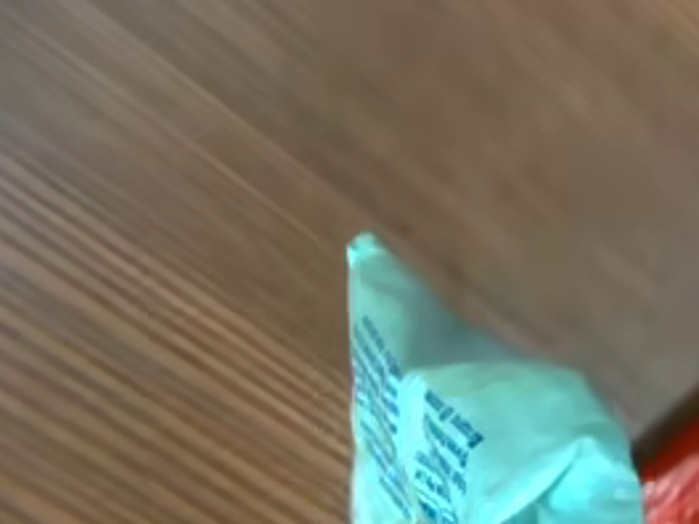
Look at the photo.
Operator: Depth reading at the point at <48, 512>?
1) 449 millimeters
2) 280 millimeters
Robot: 2
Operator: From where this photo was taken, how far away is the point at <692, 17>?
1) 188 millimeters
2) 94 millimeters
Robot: 1
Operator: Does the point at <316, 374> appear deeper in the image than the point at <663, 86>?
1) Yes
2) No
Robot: 1
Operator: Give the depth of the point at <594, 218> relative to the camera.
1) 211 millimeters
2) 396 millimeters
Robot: 1
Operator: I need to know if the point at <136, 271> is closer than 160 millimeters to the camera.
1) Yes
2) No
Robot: 2
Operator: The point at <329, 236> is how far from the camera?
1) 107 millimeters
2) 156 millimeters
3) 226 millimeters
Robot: 3
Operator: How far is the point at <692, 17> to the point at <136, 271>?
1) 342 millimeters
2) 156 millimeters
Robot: 2
